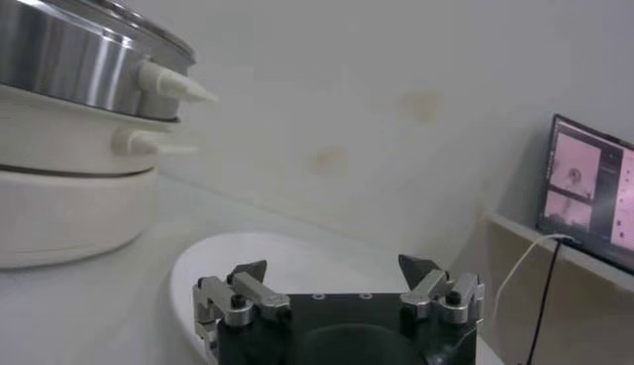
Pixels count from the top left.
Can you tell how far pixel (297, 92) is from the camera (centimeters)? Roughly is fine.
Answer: 65 cm.
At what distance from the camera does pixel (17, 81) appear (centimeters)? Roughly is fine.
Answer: 22 cm.
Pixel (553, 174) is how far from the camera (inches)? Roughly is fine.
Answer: 27 in.
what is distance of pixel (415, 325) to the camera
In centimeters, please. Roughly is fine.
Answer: 14 cm.
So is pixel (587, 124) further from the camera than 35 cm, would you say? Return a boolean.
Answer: True
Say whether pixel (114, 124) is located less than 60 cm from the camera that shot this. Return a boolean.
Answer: True
